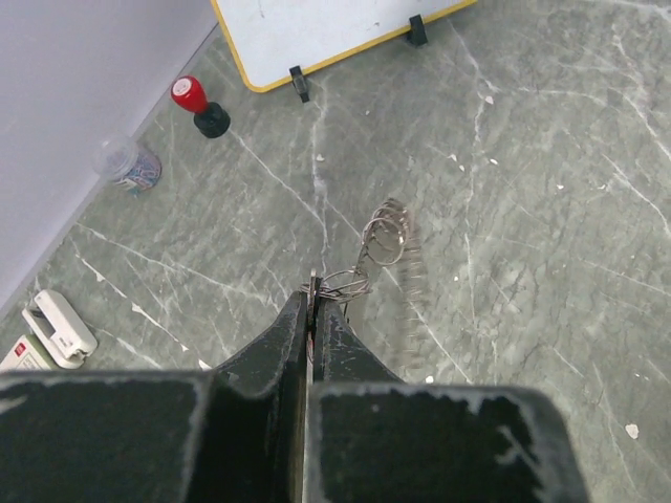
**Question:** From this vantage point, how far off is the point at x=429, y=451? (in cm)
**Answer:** 3.1 cm

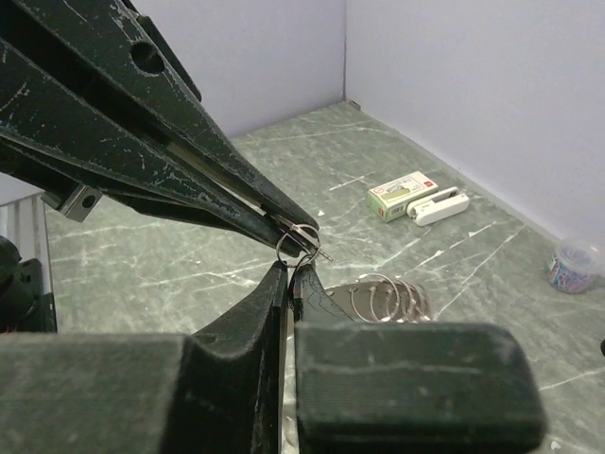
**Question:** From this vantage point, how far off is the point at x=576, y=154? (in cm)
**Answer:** 53.1 cm

